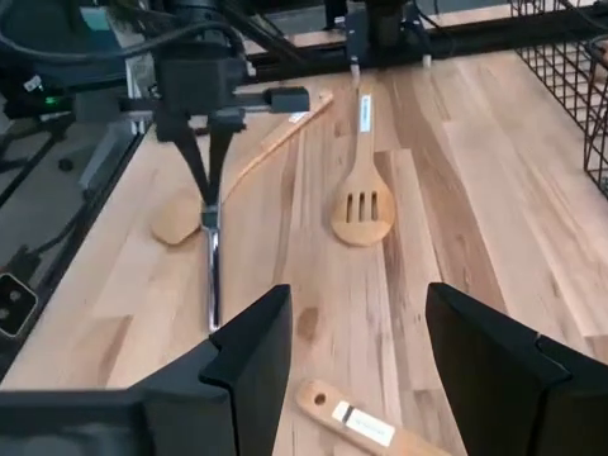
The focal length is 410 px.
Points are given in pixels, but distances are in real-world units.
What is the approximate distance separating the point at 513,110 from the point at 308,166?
25.7 cm

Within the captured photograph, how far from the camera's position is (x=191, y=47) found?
0.30 meters

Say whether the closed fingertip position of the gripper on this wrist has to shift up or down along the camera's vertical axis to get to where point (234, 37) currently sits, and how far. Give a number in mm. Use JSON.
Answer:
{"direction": "up", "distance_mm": 170}

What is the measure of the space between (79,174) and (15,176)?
39.9 cm

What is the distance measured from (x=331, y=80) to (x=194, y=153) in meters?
0.34

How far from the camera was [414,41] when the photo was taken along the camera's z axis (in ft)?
1.98

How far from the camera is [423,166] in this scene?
43.5 cm

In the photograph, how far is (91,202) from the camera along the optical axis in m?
0.49

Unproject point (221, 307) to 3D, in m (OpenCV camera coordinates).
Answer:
(-0.069, 0.067, 0.351)

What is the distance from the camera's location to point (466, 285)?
1.053 feet

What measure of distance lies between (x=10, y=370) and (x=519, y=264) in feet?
1.39

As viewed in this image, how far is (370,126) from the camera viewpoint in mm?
502

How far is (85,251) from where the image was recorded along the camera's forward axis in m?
0.43

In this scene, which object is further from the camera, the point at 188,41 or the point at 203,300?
the point at 203,300

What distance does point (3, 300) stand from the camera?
0.35 m

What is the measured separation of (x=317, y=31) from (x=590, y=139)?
54.2cm

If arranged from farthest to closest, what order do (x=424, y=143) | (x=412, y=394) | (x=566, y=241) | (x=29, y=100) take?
1. (x=29, y=100)
2. (x=424, y=143)
3. (x=566, y=241)
4. (x=412, y=394)

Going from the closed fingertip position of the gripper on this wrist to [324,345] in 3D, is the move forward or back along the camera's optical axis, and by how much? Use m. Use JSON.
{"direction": "forward", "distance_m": 0.201}

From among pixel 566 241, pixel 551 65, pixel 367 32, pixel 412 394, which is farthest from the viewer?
pixel 367 32

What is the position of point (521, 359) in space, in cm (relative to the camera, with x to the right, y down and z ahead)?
(3.5, 2.1, 6.4)

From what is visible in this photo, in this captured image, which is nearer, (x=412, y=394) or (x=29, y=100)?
(x=412, y=394)

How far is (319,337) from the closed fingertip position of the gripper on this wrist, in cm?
21.6

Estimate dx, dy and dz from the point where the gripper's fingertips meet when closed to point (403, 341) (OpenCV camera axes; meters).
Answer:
(0.056, 0.065, 0.190)

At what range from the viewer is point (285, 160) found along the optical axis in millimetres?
489

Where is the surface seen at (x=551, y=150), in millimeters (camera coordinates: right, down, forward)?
(262, -82, 417)

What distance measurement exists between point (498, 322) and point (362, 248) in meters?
0.29

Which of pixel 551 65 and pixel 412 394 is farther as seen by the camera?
pixel 551 65
